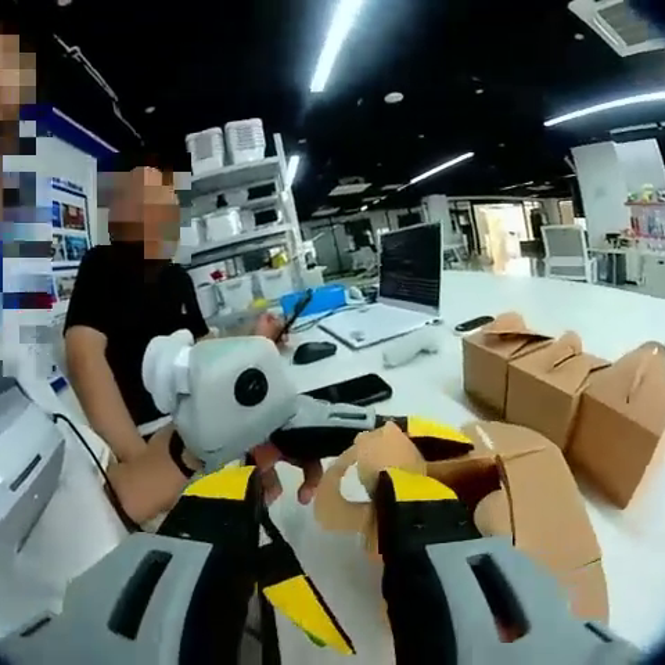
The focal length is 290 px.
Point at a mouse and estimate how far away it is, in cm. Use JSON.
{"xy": [311, 352], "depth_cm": 64.5}
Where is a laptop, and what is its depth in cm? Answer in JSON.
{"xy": [406, 305], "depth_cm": 83.3}
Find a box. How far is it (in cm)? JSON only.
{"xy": [549, 380], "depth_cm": 20.9}
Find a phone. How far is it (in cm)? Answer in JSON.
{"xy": [360, 391], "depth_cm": 43.9}
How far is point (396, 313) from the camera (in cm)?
83.0
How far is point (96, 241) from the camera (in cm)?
159.8
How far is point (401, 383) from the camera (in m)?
0.458
